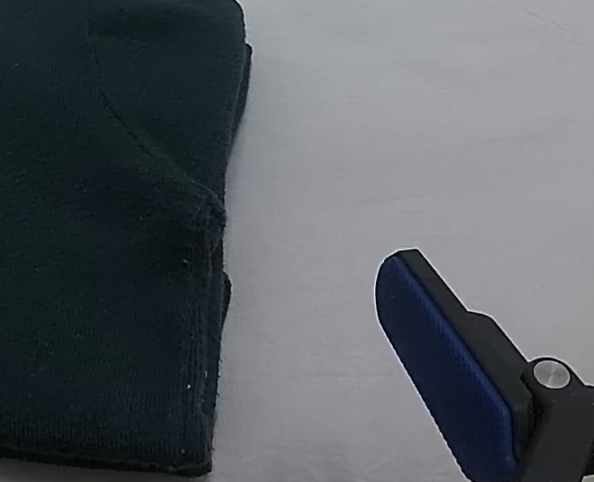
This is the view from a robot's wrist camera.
<question>The point at (508,79) vs the point at (351,195): how much deeper into the scene is the first in centimeters?</question>
<answer>6.9 centimetres</answer>
<question>The point at (385,106) vs the point at (369,433): how much deeper into the scene is the first in centimeters?</question>
<answer>9.4 centimetres</answer>
<question>The point at (560,0) vs the point at (263,209): how much deeper into the scene is the first in centimeters?</question>
<answer>14.6 centimetres</answer>
<question>Please give distance of the point at (385,106) from the point at (560,0). Use centimeters.</question>
<answer>23.5 centimetres</answer>
<question>How far from the camera would you say the point at (574,392) is in centimeters?</question>
<answer>8.3 centimetres</answer>
<question>Not the pixel distance, the real one: how far is the point at (263,209) from the point at (369,433) in centimeters?</question>
<answer>11.7 centimetres</answer>
<question>Based on this photo, what's the distance between the point at (508,79) and the point at (351,195) in centimeters?</question>
<answer>15.9 centimetres</answer>
